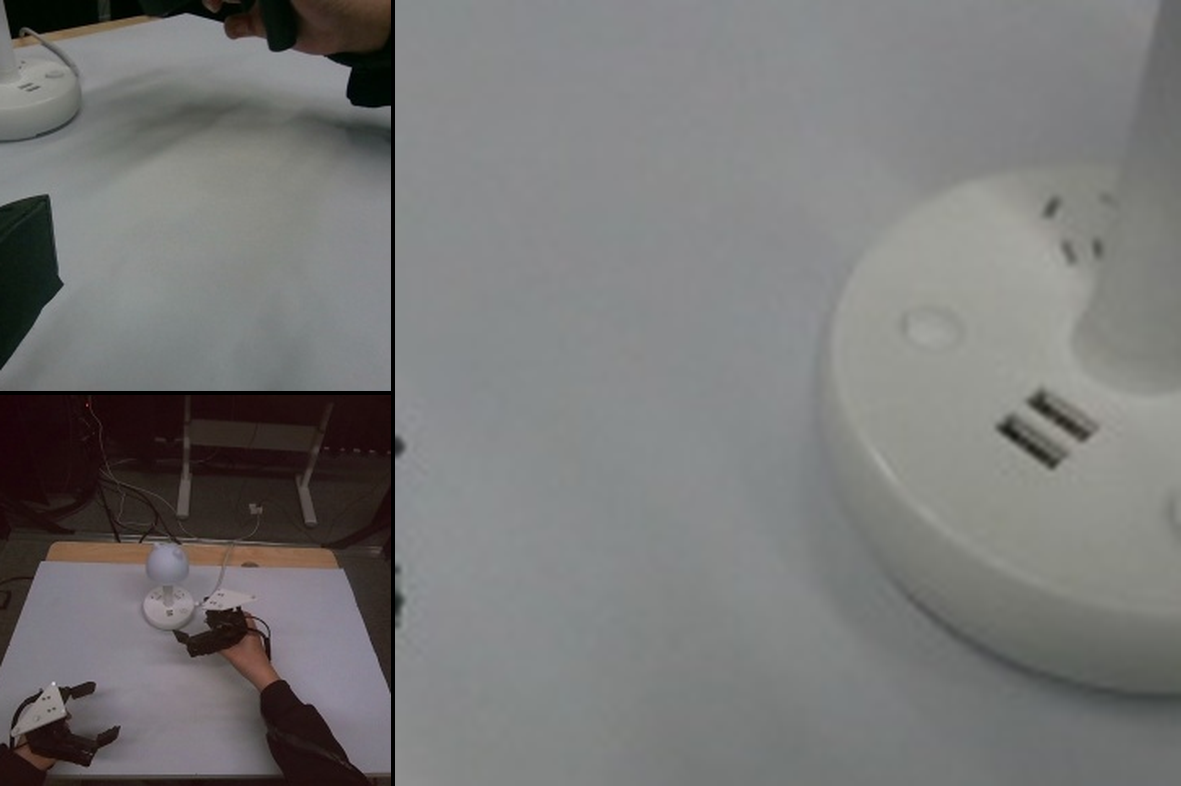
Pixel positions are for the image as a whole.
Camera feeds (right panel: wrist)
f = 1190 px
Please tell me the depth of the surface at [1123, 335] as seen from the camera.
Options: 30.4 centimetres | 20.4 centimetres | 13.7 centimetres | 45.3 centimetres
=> 20.4 centimetres
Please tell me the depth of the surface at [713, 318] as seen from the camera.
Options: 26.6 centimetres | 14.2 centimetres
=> 26.6 centimetres
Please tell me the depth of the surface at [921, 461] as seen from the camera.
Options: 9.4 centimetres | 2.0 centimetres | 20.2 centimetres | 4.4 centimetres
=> 20.2 centimetres
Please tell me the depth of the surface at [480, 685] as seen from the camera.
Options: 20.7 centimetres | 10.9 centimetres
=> 20.7 centimetres
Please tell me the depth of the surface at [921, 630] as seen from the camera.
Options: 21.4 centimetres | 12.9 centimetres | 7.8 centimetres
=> 21.4 centimetres
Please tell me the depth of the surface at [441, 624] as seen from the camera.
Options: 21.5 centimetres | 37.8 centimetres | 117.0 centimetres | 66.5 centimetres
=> 21.5 centimetres
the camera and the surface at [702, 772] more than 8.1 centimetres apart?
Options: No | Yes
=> Yes
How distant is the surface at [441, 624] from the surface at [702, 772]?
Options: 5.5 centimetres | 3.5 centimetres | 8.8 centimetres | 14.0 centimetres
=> 5.5 centimetres
